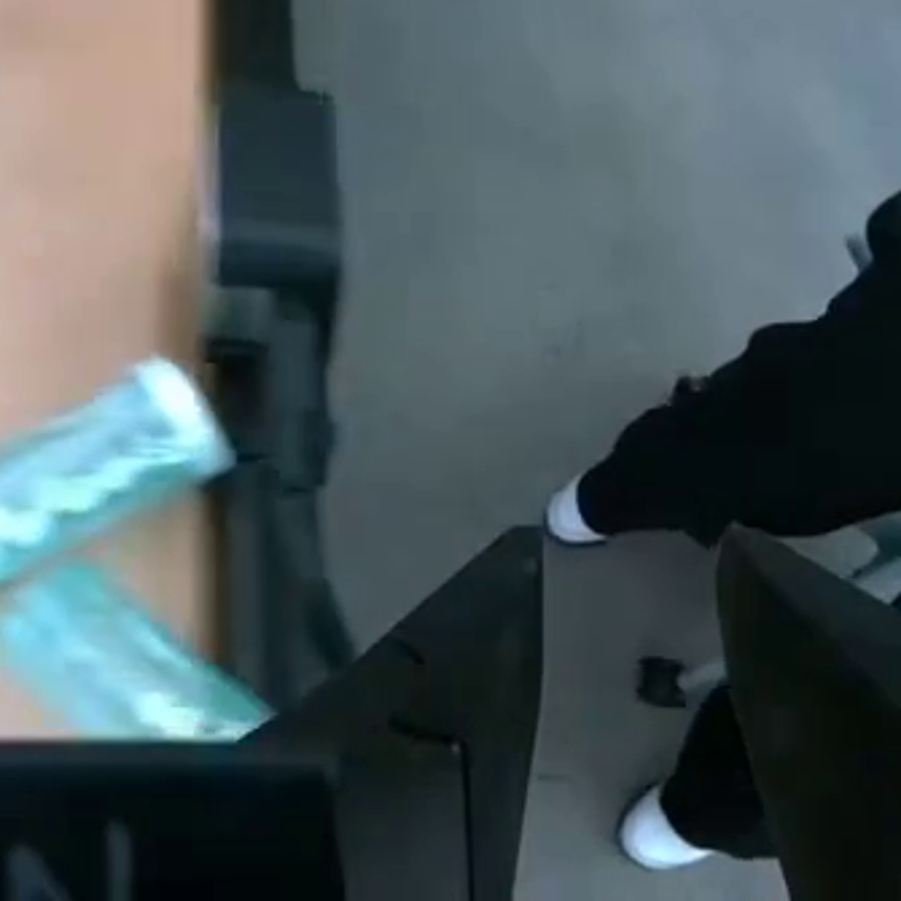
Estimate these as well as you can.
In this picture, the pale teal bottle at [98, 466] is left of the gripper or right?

Left

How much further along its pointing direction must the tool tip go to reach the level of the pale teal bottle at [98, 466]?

5.6cm

